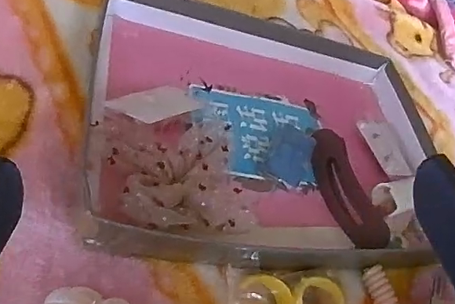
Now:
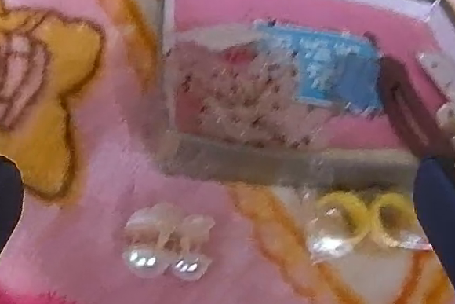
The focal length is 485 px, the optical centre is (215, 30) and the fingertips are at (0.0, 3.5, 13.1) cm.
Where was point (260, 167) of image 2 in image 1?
[182, 249]
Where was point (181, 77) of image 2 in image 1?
[108, 150]
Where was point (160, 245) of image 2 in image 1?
out of view
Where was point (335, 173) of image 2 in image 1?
[260, 257]
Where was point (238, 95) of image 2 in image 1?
[164, 172]
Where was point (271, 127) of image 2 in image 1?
[195, 209]
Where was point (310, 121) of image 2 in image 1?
[237, 202]
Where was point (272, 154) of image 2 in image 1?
[195, 238]
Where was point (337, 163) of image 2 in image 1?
[262, 248]
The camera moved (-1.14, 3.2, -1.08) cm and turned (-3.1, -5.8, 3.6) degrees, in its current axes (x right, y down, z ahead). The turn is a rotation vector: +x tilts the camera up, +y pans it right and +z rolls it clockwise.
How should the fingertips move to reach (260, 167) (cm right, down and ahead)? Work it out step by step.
Same point in image 1: (182, 249)
Lens distortion: too large to triangulate
Depth by eye ≈ 27.2 cm
Right of the camera ≈ 2.6 cm
Down from the camera ≈ 8.0 cm
Offset = (right, down, depth) − fingertips = (2.6, 8.0, 27.2) − (0.0, 3.5, 13.1) = (2.6, 4.5, 14.1) cm
Would the fingertips close on that exact spot? no
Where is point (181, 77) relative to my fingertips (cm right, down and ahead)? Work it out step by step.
Same point in image 1: (108, 150)
Lens distortion: too large to triangulate
Depth by eye ≈ 31.0 cm
Right of the camera = (x − centre x) × depth / focal length = (181 − 215) × 31.0 / 485 = -2.2 cm
Down from the camera = (y − centre y) × depth / focal length = (77 − 30) × 31.0 / 485 = 3.0 cm
Offset = (right, down, depth) − fingertips = (-2.2, 3.0, 31.0) − (0.0, 3.5, 13.1) = (-2.2, -0.5, 17.9) cm
Would the fingertips close on that exact spot? no
